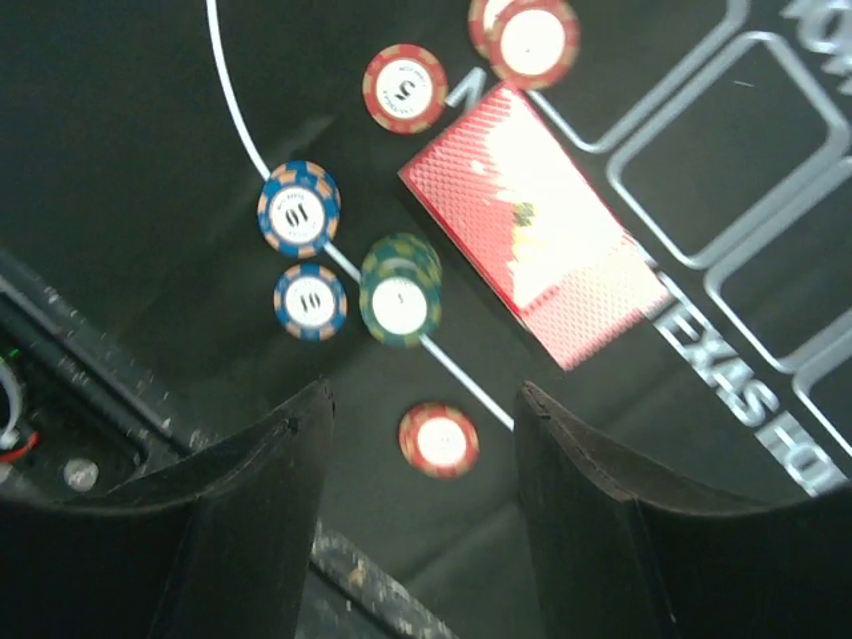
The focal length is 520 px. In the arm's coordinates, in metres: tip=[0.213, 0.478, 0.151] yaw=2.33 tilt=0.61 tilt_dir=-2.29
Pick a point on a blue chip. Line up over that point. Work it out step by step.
Blue chip: at (309, 298)
Going straight down, the gripper lands at: (439, 307)
Offset right in the picture: about -0.071 m
Offset up in the picture: about 0.000 m
Picture right, in the arm's axes = (cos(yaw), sin(yaw)) = (cos(2.33), sin(2.33)) = (-0.688, 0.725)
Picture up, in the arm's axes = (-sin(yaw), cos(yaw)) = (-0.725, -0.688)
Move = offset right * picture right + offset up * picture up = -0.071 * (-0.688, 0.725) + 0.000 * (-0.725, -0.688) = (0.049, -0.051) m
Goal = tip + move = (0.213, 0.478) + (0.049, -0.051) = (0.262, 0.427) m
Distance to move = sqrt(0.049^2 + (-0.051)^2) = 0.071 m
Lined up to begin with (within 0.02 m)? 0.071 >= 0.02, so no
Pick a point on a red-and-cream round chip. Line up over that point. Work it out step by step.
Red-and-cream round chip: at (404, 87)
Going straight down, the gripper lands at: (439, 307)
Offset right in the picture: about -0.019 m
Offset up in the picture: about 0.105 m
Picture right, in the arm's axes = (cos(yaw), sin(yaw)) = (cos(2.33), sin(2.33)) = (-0.688, 0.725)
Picture up, in the arm's axes = (-sin(yaw), cos(yaw)) = (-0.725, -0.688)
Move = offset right * picture right + offset up * picture up = -0.019 * (-0.688, 0.725) + 0.105 * (-0.725, -0.688) = (-0.063, -0.086) m
Goal = tip + move = (0.213, 0.478) + (-0.063, -0.086) = (0.150, 0.392) m
Distance to move = sqrt((-0.063)^2 + (-0.086)^2) = 0.107 m
Lined up to begin with (within 0.02 m)? 0.107 >= 0.02, so no
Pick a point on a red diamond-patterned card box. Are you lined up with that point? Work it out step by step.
Red diamond-patterned card box: at (495, 180)
Going straight down, the gripper lands at: (439, 307)
Offset right in the picture: about 0.025 m
Offset up in the picture: about 0.061 m
Picture right, in the arm's axes = (cos(yaw), sin(yaw)) = (cos(2.33), sin(2.33)) = (-0.688, 0.725)
Picture up, in the arm's axes = (-sin(yaw), cos(yaw)) = (-0.725, -0.688)
Move = offset right * picture right + offset up * picture up = 0.025 * (-0.688, 0.725) + 0.061 * (-0.725, -0.688) = (-0.061, -0.024) m
Goal = tip + move = (0.213, 0.478) + (-0.061, -0.024) = (0.152, 0.454) m
Distance to move = sqrt((-0.061)^2 + (-0.024)^2) = 0.066 m
Lined up (within 0.02 m)? 0.066 >= 0.02, so no
